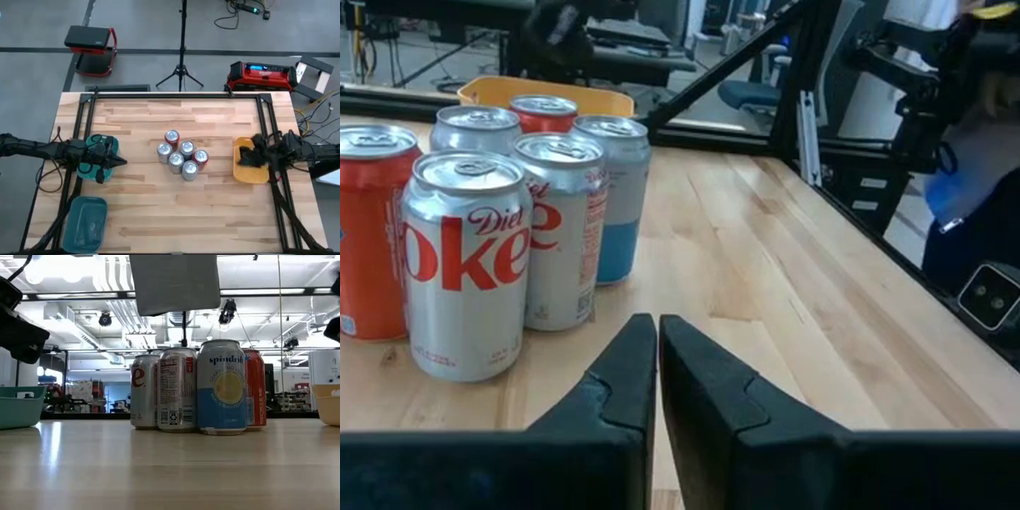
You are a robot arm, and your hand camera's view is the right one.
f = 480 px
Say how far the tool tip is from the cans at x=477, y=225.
It measures 13.3 centimeters.
